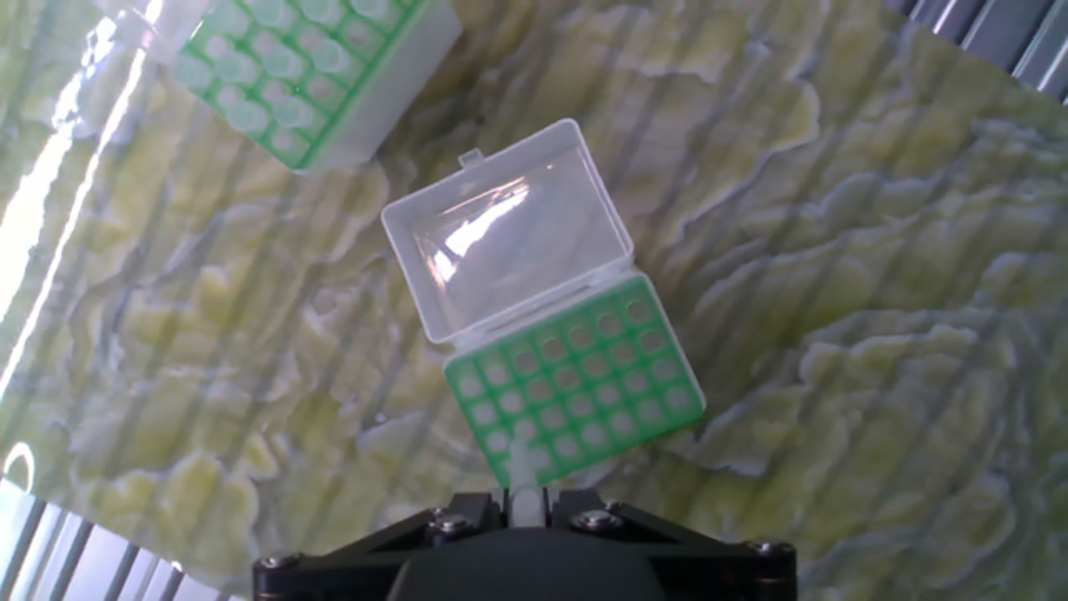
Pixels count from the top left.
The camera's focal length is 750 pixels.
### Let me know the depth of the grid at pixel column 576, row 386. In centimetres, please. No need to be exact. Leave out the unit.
41

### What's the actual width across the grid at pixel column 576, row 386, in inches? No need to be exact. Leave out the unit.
3

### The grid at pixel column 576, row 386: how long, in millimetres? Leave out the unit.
122

